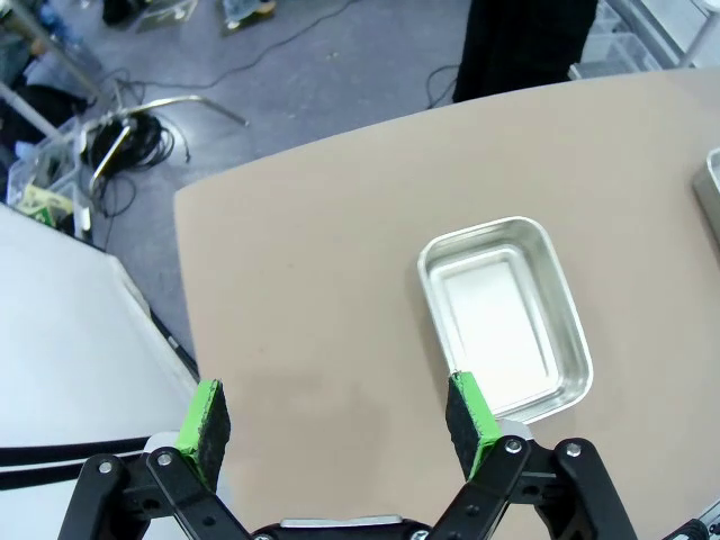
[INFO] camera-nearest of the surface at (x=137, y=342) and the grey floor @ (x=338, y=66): the surface at (x=137, y=342)
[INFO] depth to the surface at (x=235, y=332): 16.8 inches
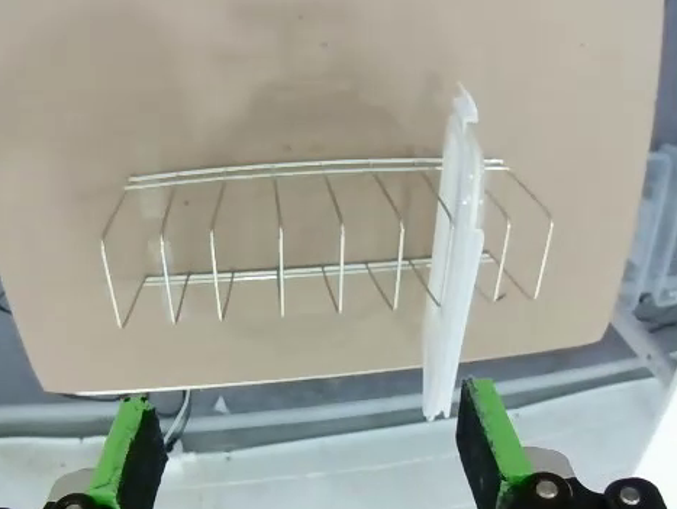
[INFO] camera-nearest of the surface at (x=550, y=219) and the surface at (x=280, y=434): the surface at (x=550, y=219)
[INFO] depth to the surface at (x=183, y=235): 16.3 inches
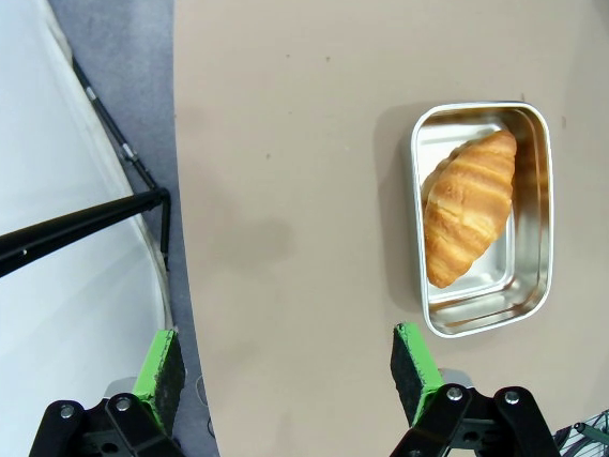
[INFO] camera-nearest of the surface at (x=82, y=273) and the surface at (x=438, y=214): the surface at (x=438, y=214)
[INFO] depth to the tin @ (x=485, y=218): 11.3 inches
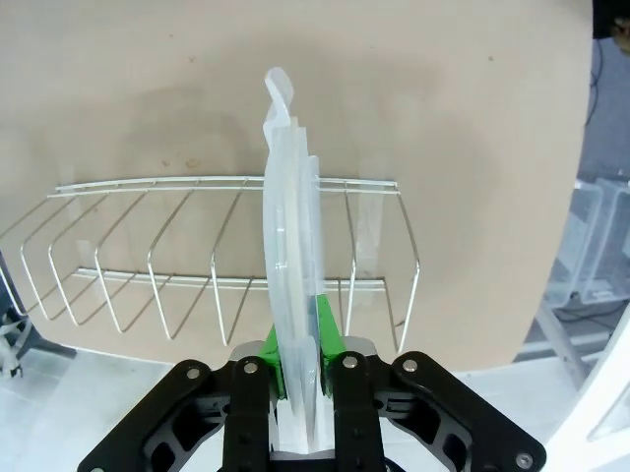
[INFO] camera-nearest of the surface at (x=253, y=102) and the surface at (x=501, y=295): the surface at (x=253, y=102)
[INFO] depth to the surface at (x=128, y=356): 14.0 inches
